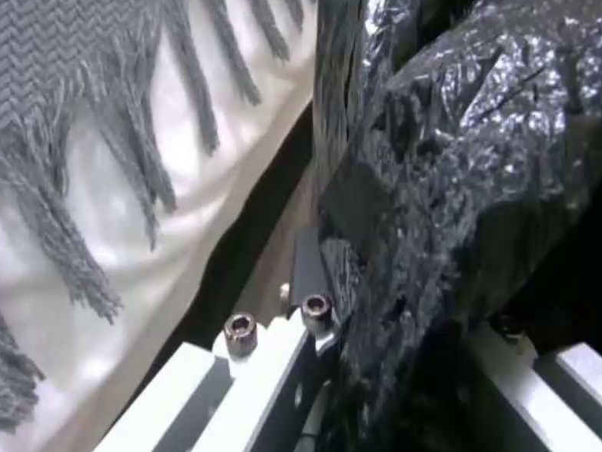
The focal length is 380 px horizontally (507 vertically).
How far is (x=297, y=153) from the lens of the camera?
482 millimetres

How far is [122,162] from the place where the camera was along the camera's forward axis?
0.26 metres

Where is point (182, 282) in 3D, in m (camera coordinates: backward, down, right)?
(-0.312, 0.034, -0.095)

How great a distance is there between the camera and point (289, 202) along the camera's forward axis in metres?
0.49

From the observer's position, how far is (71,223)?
9.34 inches

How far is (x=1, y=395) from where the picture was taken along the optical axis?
20.5 cm

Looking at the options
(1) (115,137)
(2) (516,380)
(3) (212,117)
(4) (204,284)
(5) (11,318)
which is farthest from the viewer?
(4) (204,284)

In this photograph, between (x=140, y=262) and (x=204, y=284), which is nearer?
(x=140, y=262)

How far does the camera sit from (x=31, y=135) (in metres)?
0.23

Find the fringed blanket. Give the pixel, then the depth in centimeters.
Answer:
(58,85), 23.5 centimeters

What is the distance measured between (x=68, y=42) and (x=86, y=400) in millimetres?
169

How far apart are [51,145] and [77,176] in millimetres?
19

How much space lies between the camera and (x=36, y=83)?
22.8 cm

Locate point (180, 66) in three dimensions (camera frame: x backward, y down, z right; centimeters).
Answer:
(-29.3, -9.2, -9.3)

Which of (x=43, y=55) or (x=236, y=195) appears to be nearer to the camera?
(x=43, y=55)

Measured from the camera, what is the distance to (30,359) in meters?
0.22

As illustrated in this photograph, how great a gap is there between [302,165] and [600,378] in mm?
448

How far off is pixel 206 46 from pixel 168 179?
0.310 feet
